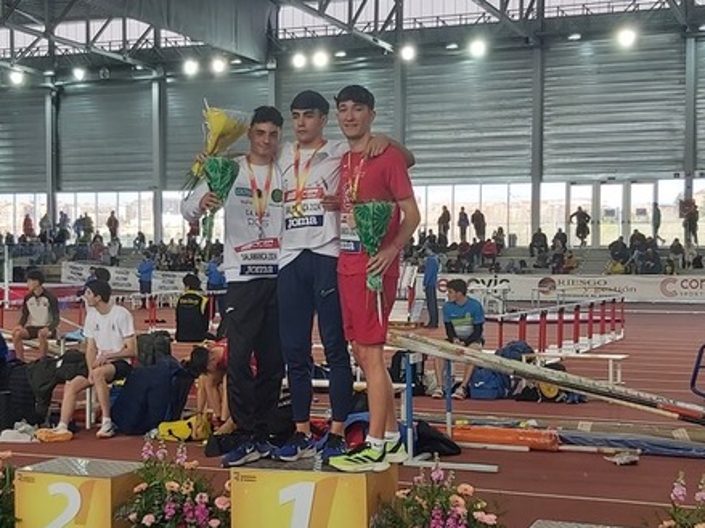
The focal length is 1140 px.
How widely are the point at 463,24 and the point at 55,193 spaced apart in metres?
16.2

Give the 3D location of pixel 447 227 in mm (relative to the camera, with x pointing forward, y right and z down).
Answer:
(35538, 2898, -1135)

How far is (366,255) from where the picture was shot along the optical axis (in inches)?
226

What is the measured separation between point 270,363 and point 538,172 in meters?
28.9

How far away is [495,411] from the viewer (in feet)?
37.4

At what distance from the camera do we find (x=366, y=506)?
5.19 metres

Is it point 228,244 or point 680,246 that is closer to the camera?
point 228,244

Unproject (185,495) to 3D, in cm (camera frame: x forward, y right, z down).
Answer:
(554, -82, 113)

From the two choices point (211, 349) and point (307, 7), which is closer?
point (211, 349)

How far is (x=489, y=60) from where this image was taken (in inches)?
1370

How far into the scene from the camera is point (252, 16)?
34706 millimetres

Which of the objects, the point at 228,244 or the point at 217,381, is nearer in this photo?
the point at 228,244

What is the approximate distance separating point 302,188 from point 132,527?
6.22 ft

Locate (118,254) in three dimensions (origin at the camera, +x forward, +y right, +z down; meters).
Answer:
(37.50, -7.76, -0.32)

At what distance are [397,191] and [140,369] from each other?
4.85 meters

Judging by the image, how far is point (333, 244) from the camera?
19.1 feet

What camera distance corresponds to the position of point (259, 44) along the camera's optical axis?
116 ft

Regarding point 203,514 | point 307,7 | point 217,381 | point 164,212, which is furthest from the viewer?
point 164,212

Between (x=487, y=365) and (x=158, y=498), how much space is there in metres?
2.17

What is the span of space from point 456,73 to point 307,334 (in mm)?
29941

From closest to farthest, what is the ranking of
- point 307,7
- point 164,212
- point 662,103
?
point 307,7, point 662,103, point 164,212

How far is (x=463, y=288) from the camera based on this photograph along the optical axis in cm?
1298

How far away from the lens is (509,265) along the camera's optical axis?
107 ft
